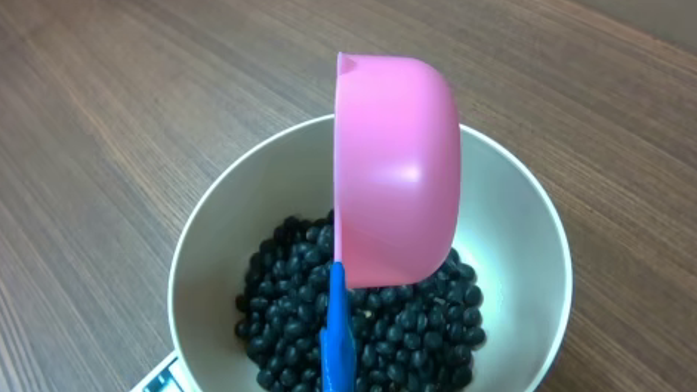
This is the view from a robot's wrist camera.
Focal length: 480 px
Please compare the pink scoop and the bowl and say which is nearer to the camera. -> The pink scoop.
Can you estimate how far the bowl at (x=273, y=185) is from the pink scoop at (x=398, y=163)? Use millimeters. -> Approx. 135mm.
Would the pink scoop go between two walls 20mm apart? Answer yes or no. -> No.
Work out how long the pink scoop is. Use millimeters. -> Approx. 69mm.
